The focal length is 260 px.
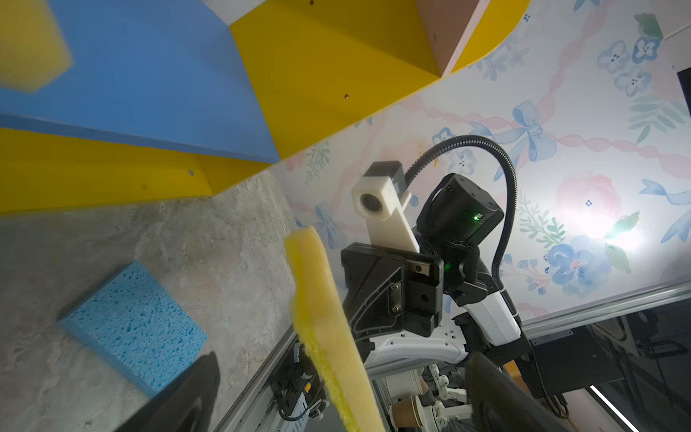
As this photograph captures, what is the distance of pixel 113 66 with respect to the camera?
17.3cm

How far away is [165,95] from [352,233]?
60.8 centimetres

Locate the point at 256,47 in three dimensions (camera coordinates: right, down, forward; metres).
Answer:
(-0.133, -0.234, 0.384)

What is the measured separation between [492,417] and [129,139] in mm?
236

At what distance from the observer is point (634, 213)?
633 millimetres

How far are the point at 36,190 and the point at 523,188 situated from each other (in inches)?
33.66

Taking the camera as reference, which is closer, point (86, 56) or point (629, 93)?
point (86, 56)

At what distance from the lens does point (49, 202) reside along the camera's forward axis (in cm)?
22.2

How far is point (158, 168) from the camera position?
341 millimetres

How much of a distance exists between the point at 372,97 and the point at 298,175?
1.535 ft

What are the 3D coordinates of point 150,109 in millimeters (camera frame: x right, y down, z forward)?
(-145, -74, 190)

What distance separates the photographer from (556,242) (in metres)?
0.673

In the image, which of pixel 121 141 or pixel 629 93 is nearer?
pixel 121 141

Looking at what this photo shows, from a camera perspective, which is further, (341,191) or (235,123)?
(341,191)

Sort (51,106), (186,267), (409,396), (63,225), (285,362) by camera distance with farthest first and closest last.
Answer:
(409,396), (285,362), (186,267), (63,225), (51,106)

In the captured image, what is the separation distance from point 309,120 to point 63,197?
28.2 centimetres

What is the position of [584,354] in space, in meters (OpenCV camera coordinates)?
(0.700, 0.378, 0.754)

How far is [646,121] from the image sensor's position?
601 mm

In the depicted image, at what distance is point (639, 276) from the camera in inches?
25.81

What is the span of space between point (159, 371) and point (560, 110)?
35.09 inches

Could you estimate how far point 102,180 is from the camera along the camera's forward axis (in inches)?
10.57

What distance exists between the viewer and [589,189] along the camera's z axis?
2.103 feet

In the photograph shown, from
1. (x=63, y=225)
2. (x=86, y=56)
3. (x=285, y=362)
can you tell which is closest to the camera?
(x=86, y=56)
